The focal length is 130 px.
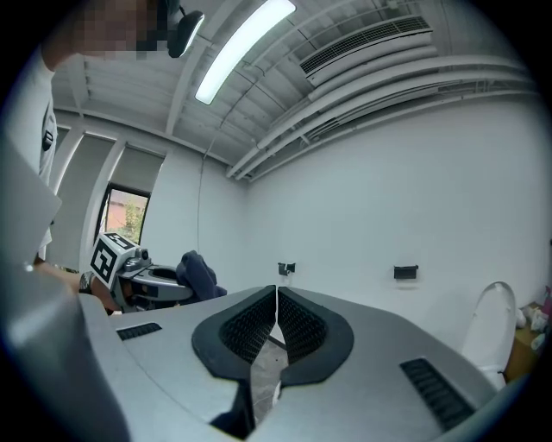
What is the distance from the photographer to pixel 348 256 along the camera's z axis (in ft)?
3.359

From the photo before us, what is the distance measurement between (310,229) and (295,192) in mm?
516

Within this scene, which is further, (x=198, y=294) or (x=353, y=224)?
(x=353, y=224)

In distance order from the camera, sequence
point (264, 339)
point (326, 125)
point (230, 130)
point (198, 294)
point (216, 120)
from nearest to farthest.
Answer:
point (264, 339) < point (198, 294) < point (326, 125) < point (216, 120) < point (230, 130)

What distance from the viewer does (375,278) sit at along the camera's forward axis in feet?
2.734

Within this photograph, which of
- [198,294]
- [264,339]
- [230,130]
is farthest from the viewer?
[230,130]

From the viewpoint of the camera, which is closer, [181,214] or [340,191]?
[340,191]

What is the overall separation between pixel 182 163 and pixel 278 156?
150.9cm

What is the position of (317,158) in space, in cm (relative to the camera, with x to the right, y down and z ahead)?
(47.2, -78.3, 143.7)

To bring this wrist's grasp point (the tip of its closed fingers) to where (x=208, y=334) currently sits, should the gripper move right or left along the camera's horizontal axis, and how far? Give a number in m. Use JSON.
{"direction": "left", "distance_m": 0.026}

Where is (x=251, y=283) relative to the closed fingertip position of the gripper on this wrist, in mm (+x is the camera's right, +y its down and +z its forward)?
(-400, 849, 1713)

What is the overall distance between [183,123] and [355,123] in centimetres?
220.2

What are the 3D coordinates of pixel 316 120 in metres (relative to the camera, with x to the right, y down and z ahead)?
(0.390, -1.047, 1.091)

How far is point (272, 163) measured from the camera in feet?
6.659

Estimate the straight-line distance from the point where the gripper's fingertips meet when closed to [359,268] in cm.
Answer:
111.9

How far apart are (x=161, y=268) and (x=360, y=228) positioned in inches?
48.37

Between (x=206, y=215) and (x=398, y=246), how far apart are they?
2262mm

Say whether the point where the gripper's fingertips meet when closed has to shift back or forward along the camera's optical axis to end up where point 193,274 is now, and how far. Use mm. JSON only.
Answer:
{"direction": "forward", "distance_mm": 51}

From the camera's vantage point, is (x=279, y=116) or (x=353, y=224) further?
(x=279, y=116)

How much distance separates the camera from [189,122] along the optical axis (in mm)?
1318

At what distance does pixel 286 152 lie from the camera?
1858 mm

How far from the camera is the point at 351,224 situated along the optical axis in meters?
1.063

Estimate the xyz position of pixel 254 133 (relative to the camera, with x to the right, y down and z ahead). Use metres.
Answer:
(-0.346, -1.307, 1.653)

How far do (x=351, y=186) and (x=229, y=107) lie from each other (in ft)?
5.575

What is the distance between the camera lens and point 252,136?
1692 millimetres

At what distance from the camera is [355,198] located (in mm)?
1073

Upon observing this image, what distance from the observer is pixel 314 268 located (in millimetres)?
1225
